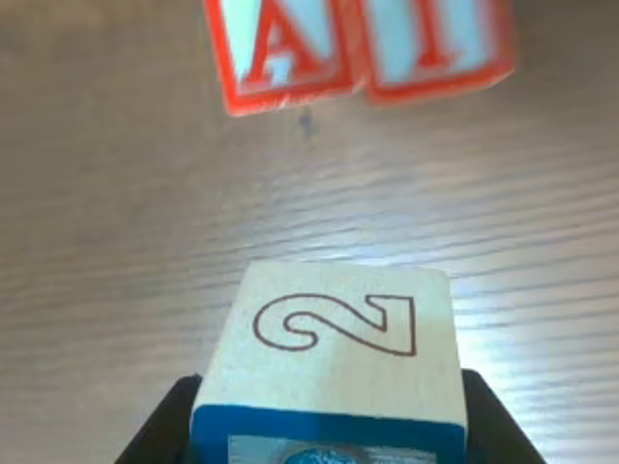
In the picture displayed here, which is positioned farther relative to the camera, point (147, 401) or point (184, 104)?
point (147, 401)

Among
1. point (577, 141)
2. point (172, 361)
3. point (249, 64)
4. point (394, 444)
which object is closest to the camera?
point (394, 444)

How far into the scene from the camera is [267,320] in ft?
0.282

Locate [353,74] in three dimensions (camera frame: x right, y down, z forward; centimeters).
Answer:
(0.9, -3.3, 13.6)

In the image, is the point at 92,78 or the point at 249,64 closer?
the point at 249,64

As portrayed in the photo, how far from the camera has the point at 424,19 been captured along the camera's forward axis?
0.430ft

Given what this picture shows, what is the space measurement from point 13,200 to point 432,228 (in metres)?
0.118

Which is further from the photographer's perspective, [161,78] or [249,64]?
[161,78]

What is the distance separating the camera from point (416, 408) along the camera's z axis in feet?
0.235

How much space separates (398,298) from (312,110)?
91 mm

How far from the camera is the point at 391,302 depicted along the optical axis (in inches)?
3.47

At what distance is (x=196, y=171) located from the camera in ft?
0.585

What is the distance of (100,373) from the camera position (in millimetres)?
197

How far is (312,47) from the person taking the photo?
13.6 centimetres

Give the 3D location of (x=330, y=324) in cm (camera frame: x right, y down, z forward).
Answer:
(0.3, 1.1, 8.4)

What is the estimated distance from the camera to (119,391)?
197 millimetres

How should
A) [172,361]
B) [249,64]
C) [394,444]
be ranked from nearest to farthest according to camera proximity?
1. [394,444]
2. [249,64]
3. [172,361]

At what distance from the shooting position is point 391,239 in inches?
6.86

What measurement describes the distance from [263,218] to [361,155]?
0.031m

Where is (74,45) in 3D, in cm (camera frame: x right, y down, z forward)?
(-6.4, -5.1, 17.6)

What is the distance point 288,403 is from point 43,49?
0.471ft

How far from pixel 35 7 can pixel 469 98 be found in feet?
0.387
